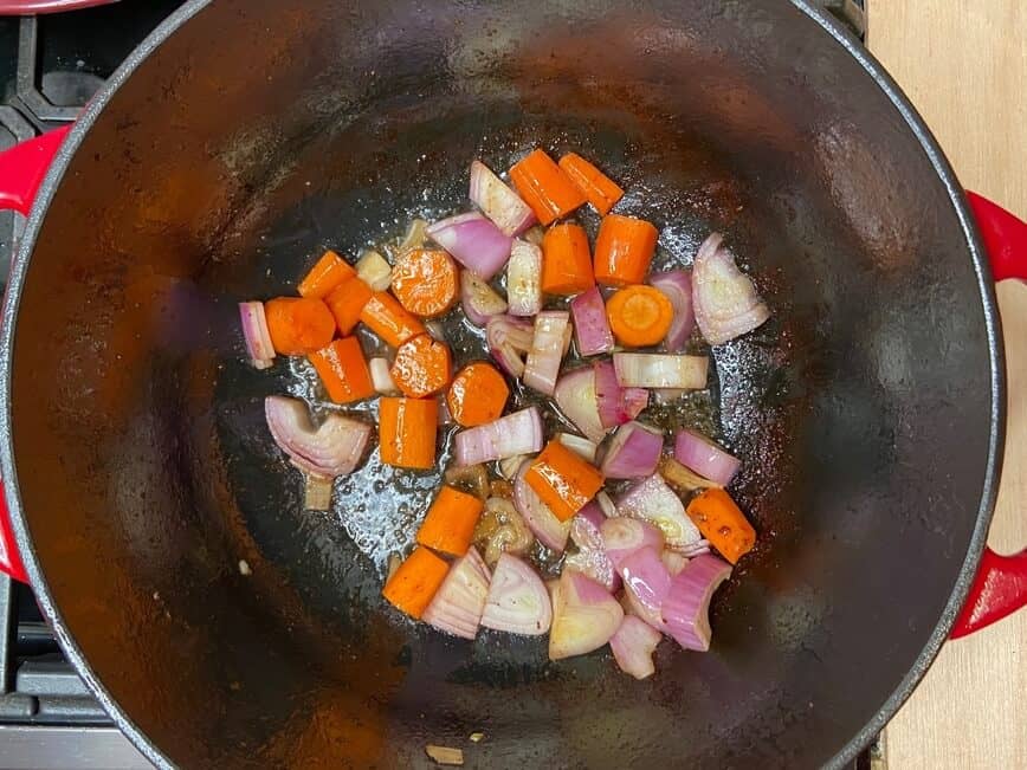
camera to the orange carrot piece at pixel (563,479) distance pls Its depth is about 48.2 centimetres.
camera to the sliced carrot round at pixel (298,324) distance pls Its depth is about 49.1 centimetres.
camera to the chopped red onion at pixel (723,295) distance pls Its depth is about 49.5 centimetres.
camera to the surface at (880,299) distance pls Its depth is about 46.0 centimetres.
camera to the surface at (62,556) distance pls Its depth is about 43.0 centimetres.
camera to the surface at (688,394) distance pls Its depth is about 50.2 centimetres.
